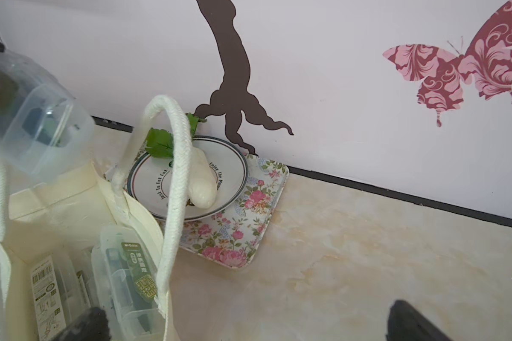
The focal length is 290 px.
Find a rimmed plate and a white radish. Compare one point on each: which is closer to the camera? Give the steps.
Rimmed plate: pixel (222, 156), depth ≈ 53.2 cm
White radish: pixel (202, 188), depth ≈ 43.8 cm
Comparison: 43.8 < 53.2
Closer: white radish
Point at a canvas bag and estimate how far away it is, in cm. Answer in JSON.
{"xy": [54, 215], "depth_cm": 32.8}
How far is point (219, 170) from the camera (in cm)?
51.1
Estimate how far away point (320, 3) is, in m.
0.42
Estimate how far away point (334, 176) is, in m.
0.56
